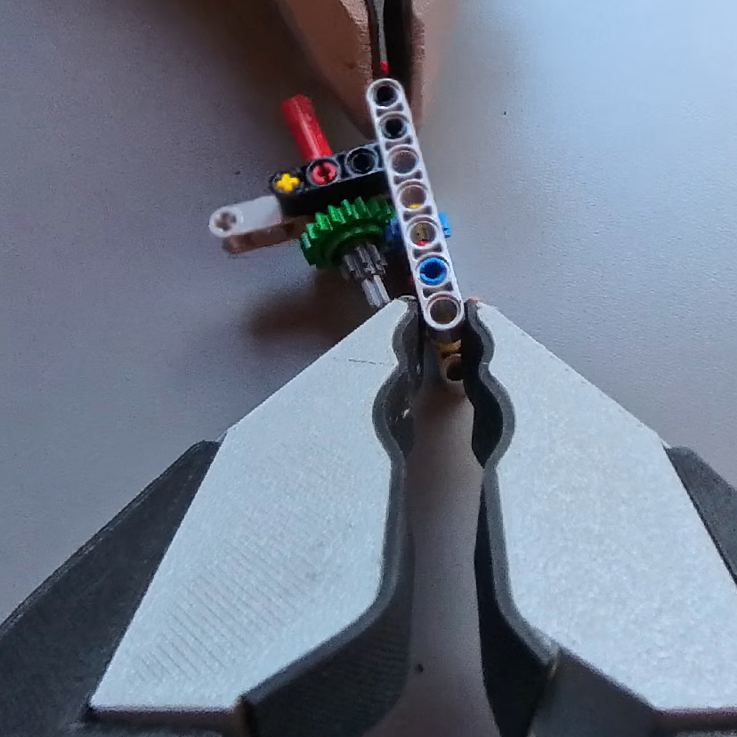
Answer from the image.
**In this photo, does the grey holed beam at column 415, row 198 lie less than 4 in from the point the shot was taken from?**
No.

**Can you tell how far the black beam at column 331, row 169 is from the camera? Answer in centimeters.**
It's about 15.1 cm away.

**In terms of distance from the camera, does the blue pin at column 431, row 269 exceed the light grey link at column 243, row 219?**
No.

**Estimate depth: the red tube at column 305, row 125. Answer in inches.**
It's about 6.5 in away.

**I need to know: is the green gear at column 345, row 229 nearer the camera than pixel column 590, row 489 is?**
No.

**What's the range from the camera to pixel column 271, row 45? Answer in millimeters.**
It's 206 mm away.

